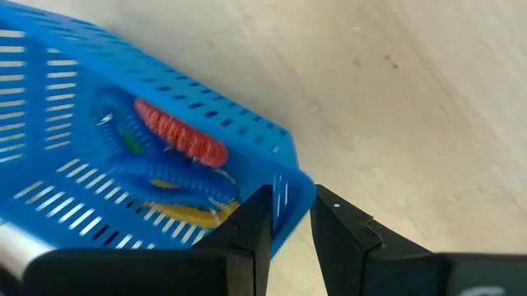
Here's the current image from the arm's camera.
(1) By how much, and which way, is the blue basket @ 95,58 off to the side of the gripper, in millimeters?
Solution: left by 67 mm
